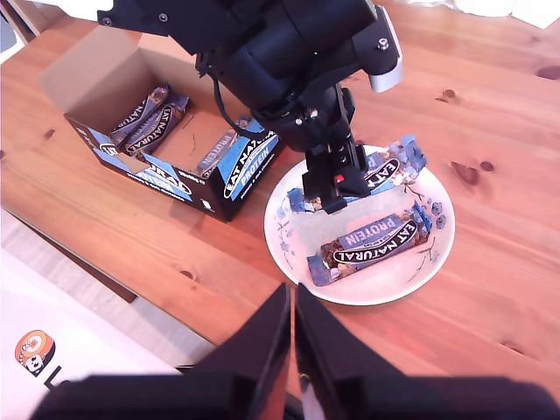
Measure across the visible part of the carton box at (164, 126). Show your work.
Actual size ≈ 29.3 cm
Opposite edges: (78, 43), (243, 201)
Size in pixels = √((243 − 78)² + (201 − 43)²) = 228 px
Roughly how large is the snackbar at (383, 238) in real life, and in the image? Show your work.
Actual size ≈ 13.2 cm
Opposite edges: (310, 272), (429, 218)
Size in pixels = √((429 − 310)² + (272 − 218)²) = 131 px
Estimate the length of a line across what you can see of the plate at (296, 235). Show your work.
Actual size ≈ 18.5 cm
Opposite edges: (265, 229), (452, 240)
Size in pixels = √((452 − 265)² + (240 − 229)²) = 187 px
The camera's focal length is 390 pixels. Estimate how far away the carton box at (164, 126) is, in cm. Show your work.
Distance = focal length × actual size ÷ size in pixels = 390 × 29.3 ÷ 228 = 50.1 cm
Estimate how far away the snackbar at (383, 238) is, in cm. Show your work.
Distance = focal length × actual size ÷ size in pixels = 390 × 13.2 ÷ 131 = 39.3 cm
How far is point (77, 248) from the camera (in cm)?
48.2
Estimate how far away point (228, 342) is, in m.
0.091
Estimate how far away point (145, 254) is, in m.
0.464
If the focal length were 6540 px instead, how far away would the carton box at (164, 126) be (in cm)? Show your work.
Distance = focal length × actual size ÷ size in pixels = 6540 × 29.3 ÷ 228 = 840.4 cm
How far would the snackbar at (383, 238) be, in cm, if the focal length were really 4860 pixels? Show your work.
Distance = focal length × actual size ÷ size in pixels = 4860 × 13.2 ÷ 131 = 489.7 cm
